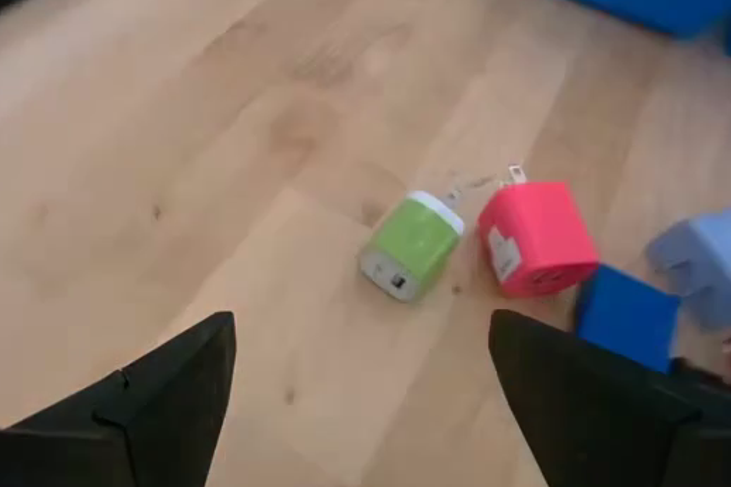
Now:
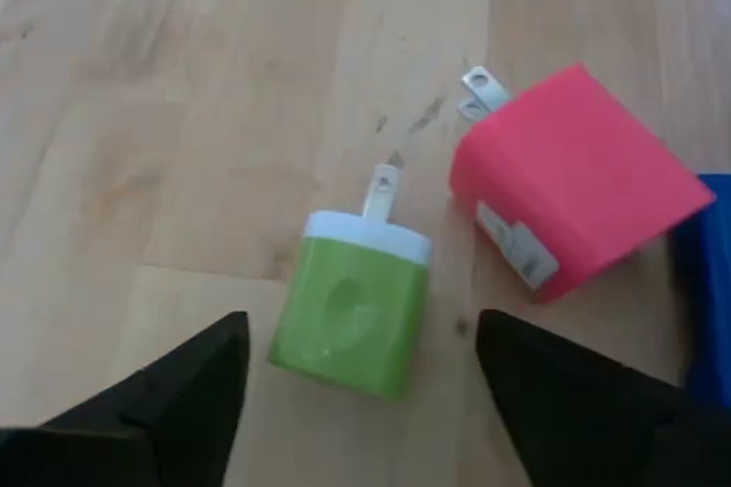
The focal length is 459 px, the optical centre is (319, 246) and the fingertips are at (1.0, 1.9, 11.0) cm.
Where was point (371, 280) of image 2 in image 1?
[433, 230]
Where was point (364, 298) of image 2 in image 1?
[427, 235]
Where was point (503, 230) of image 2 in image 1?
[500, 244]
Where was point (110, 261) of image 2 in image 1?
[269, 177]
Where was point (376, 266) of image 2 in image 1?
[437, 225]
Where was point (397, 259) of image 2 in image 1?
[448, 227]
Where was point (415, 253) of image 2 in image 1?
[458, 228]
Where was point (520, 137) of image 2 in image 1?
[524, 200]
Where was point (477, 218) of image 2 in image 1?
[487, 239]
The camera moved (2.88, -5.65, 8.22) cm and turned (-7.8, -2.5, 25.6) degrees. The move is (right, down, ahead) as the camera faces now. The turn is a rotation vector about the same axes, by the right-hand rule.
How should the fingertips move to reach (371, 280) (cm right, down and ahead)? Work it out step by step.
In image 1: (433, 230)
Lens distortion: small
Corrected for the turn = (433, 230) rotated by (7.8, 2.5, -25.6) degrees = (424, 114)
Shift in y = 114 - 280 = -166 px
Pixels from centre = 114 - 246 = -132 px
Depth = (focal length * move down - pixels from centre * move ahead) / shift = (459 * (-5.65) - (-132) * 8.22) / (-166) = (-2593.35 - (-1085.04)) / (-166) = -1508.31 / (-166) = 9.1 cm
Right of the camera = (x - centre x) * depth / focal length = (371 - 319) * 9.1 / 459 = 1.0 cm
Down from the camera = (y - centre y) * depth / focal length = (280 - 246) * 9.1 / 459 = 0.7 cm
From the fingertips = (right, down, depth) - fingertips = (1.0, 0.7, 9.1) - (1.0, 1.9, 11.0) = (0.0, -1.2, -1.9) cm
Is that point where the fingertips would close? no
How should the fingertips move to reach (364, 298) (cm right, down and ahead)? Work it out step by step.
In image 1: (427, 235)
Lens distortion: small
Corrected for the turn = (427, 235) rotated by (7.8, 2.5, -25.6) degrees = (420, 122)
Shift in y = 122 - 298 = -176 px
Pixels from centre = 122 - 246 = -124 px
Depth = (focal length * move down - pixels from centre * move ahead) / shift = (459 * (-5.65) - (-124) * 8.22) / (-176) = (-2593.35 - (-1019.28)) / (-176) = -1574.07 / (-176) = 8.9 cm
Right of the camera = (x - centre x) * depth / focal length = (364 - 319) * 8.9 / 459 = 0.9 cm
Down from the camera = (y - centre y) * depth / focal length = (298 - 246) * 8.9 / 459 = 1.0 cm
From the fingertips = (right, down, depth) - fingertips = (0.9, 1.0, 8.9) - (1.0, 1.9, 11.0) = (-0.1, -0.9, -2.1) cm
Is that point where the fingertips would close? maybe
